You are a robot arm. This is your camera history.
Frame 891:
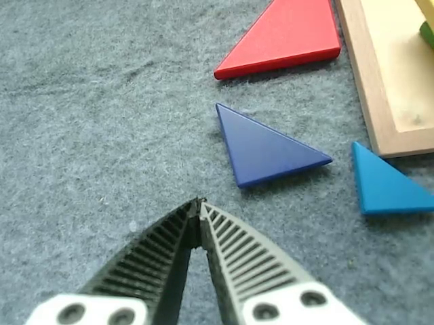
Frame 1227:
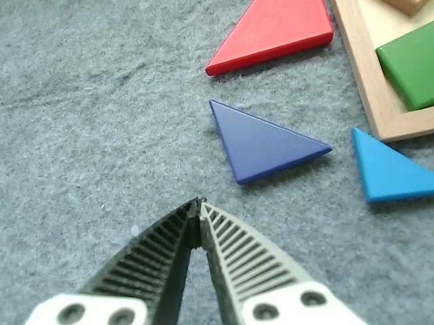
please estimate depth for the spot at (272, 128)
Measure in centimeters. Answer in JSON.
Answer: {"result_cm": 14.7}
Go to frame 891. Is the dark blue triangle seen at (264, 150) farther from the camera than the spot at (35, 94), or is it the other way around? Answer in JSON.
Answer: {"result": "spot at (35, 94)"}
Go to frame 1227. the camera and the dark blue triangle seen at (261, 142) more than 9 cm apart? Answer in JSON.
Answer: {"result": true}
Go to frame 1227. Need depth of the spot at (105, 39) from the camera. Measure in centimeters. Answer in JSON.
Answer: {"result_cm": 20.1}
